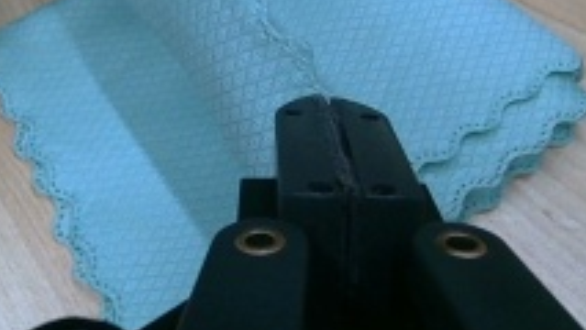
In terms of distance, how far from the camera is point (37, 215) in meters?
0.150

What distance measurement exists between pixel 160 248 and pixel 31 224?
0.035 metres

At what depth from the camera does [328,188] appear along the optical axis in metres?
0.080

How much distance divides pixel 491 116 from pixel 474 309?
0.302ft

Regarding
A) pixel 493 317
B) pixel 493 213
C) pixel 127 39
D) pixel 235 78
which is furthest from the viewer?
pixel 127 39

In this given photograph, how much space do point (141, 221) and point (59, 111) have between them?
1.68 inches

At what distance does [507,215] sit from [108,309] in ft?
0.313

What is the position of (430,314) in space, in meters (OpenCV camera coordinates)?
(0.015, 0.016, 0.067)

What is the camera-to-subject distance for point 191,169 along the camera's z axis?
0.152 metres

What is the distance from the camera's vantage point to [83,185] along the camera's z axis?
153mm

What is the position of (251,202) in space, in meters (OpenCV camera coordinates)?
(-0.006, 0.005, 0.087)

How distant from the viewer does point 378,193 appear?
0.256 ft

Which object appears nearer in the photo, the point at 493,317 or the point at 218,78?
the point at 493,317

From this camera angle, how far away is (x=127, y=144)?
0.158 metres

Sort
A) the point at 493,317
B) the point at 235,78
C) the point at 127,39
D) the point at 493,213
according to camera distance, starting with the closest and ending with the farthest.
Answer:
the point at 493,317, the point at 235,78, the point at 493,213, the point at 127,39

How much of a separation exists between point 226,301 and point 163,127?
10.4 centimetres

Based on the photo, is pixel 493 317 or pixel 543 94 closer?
pixel 493 317

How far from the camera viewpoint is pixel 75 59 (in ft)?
0.559

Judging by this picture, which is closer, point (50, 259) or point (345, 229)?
point (345, 229)

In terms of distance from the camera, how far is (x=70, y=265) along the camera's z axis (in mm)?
144

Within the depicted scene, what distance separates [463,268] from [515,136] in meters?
0.086

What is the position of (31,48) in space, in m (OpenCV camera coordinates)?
(-0.077, -0.034, 0.171)

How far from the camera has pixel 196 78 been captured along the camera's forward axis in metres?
0.129
